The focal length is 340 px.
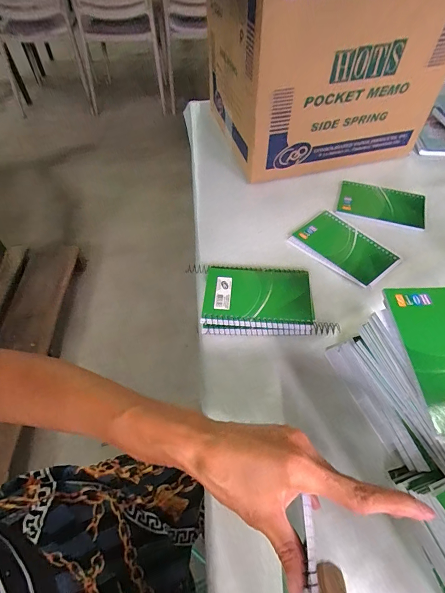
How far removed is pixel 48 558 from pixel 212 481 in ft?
0.748

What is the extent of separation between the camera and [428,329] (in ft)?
0.954

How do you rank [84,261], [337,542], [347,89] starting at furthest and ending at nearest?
1. [84,261]
2. [347,89]
3. [337,542]

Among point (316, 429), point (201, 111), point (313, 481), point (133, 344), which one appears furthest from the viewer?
point (133, 344)

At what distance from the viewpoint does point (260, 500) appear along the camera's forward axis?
0.759 ft

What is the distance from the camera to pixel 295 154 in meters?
0.552

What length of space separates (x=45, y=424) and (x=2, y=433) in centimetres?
105.9

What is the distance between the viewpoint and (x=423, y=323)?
0.965 feet

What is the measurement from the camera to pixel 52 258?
1.472 metres

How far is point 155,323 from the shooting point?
146.5 cm

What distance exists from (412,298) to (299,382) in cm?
14.3

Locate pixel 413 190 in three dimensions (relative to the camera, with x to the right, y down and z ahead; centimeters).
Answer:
(31.3, -17.4, 55.8)

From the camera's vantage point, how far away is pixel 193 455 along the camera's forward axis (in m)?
0.243

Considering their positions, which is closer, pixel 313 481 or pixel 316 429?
pixel 313 481

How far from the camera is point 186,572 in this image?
43.5 centimetres

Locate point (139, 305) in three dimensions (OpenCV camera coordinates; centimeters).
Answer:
(-38.3, 4.1, 156.2)

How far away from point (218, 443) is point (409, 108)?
0.583m

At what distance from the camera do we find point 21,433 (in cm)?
113.5

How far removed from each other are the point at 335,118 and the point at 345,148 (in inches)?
2.56

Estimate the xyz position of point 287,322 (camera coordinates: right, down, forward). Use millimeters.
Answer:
(75, 31, 394)

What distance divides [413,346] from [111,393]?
0.839 feet

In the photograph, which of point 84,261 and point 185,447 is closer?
point 185,447
